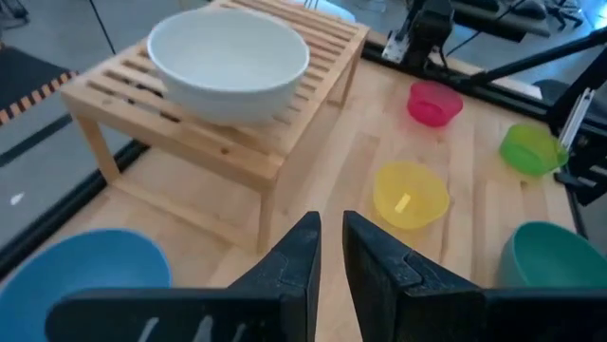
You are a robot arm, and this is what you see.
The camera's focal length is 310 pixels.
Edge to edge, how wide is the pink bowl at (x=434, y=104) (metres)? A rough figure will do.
0.11 metres
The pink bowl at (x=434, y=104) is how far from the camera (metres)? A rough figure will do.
0.66 metres
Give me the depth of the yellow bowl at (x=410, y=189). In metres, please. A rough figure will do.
0.53 metres
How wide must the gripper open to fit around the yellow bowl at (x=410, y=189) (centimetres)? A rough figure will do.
12 centimetres
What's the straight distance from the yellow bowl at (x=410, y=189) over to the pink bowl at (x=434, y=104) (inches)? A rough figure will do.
9 inches
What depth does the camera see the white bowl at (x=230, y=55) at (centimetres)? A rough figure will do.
35 centimetres
